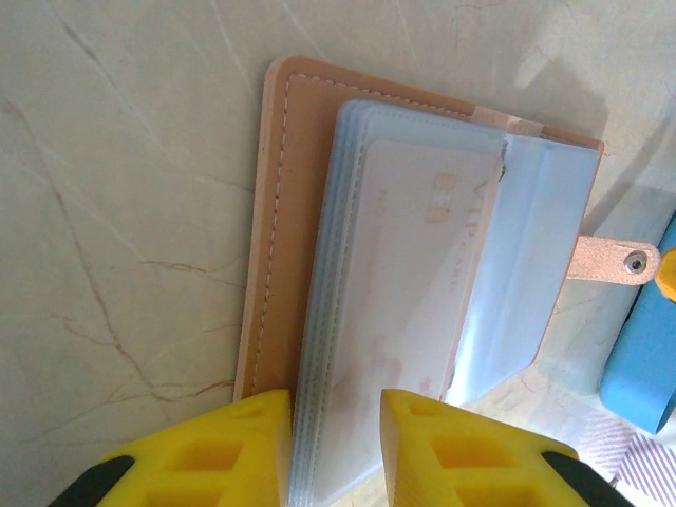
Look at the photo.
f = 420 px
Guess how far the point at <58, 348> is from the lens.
6.5 cm or so.

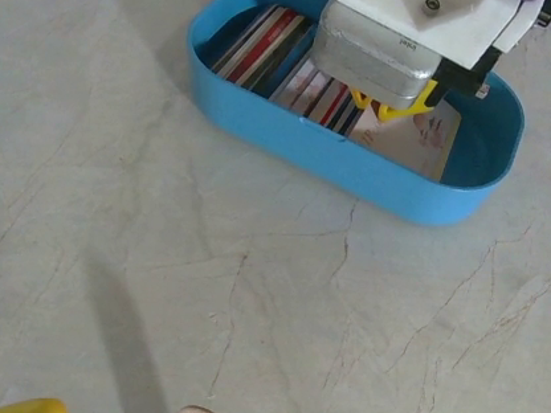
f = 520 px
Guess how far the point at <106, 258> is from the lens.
25.7 cm or so.

